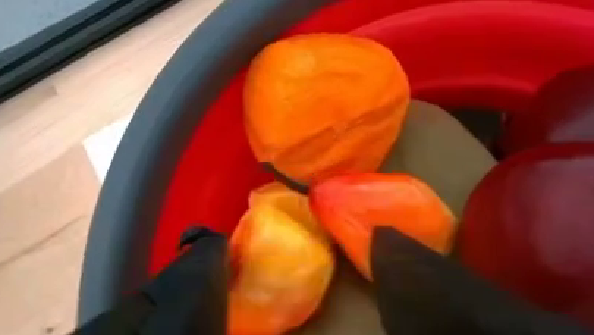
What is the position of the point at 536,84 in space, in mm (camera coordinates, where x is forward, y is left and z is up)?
(146, -70, 25)

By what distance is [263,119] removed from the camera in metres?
0.119

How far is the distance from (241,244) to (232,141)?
0.033m

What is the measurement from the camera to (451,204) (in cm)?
12.2

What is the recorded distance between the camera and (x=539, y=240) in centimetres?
9.2

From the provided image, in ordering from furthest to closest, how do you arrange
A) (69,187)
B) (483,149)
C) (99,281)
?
(69,187) > (483,149) > (99,281)

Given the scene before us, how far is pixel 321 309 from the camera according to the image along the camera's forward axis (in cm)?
12.0

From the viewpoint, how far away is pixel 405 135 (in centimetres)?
13.4

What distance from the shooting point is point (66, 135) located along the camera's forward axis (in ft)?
1.128

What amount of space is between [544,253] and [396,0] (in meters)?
0.078

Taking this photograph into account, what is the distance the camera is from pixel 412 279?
0.085 metres

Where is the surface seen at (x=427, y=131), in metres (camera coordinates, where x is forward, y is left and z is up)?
(0.133, -0.035, 0.010)

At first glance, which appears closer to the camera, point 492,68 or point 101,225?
point 101,225

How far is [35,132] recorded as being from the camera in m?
0.345

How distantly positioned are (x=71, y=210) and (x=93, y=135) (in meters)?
0.057

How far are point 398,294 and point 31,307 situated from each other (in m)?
0.314

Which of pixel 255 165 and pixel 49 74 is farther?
pixel 49 74

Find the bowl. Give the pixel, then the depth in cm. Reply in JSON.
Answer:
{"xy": [148, 143], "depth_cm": 11.5}
